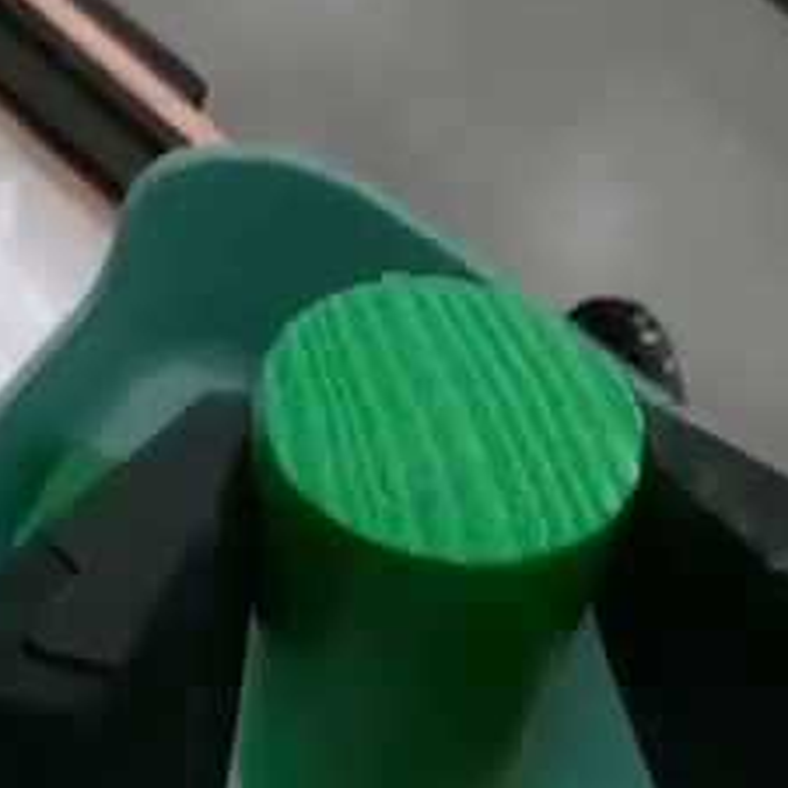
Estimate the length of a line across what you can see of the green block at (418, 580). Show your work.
Physical size ≈ 2.6 cm
Endpoints: (263, 575), (592, 587)
Size in pixels = √((592 - 263)² + (587 - 575)²) = 329 px
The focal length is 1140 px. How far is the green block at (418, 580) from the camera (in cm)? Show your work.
Depth = focal length × physical size / size in pixels = 1140 × 2.6 / 329 = 9.0 cm
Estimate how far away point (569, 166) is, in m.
1.403
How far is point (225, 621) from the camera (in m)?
0.087
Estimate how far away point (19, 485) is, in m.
0.239
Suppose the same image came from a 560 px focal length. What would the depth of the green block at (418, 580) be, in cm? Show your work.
Depth = focal length × physical size / size in pixels = 560 × 2.6 / 329 = 4.4 cm
